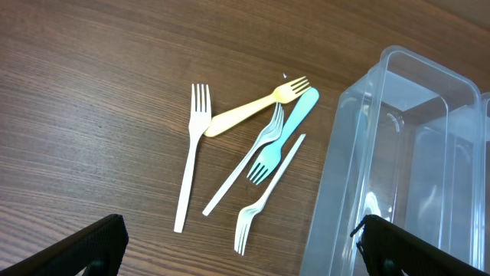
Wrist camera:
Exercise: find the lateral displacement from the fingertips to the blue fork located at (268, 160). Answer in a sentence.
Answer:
The lateral offset of the blue fork located at (268, 160) from the gripper fingertips is 29 millimeters to the right.
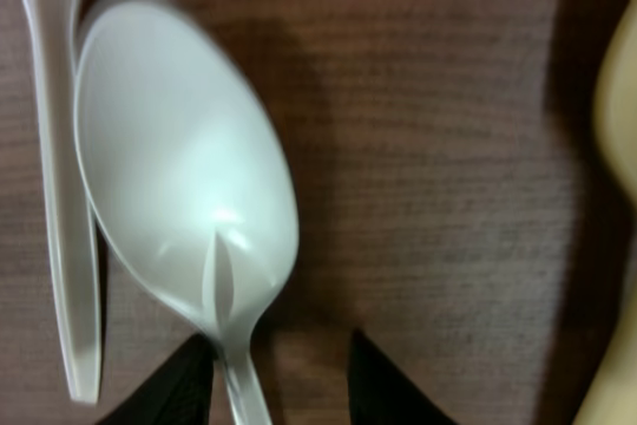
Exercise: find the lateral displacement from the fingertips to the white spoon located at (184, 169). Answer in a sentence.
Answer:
The lateral offset of the white spoon located at (184, 169) from the gripper fingertips is 18 millimeters to the left.
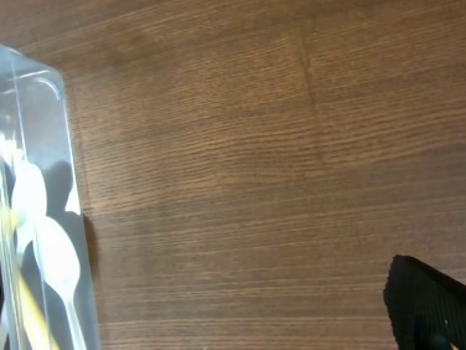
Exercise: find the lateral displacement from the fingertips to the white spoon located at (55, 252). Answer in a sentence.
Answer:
The lateral offset of the white spoon located at (55, 252) from the gripper fingertips is 105 millimeters to the left.
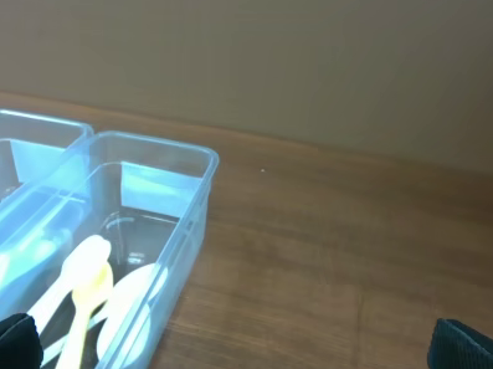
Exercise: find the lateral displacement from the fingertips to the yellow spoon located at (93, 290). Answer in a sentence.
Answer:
The lateral offset of the yellow spoon located at (93, 290) from the gripper fingertips is 123 millimeters to the left.
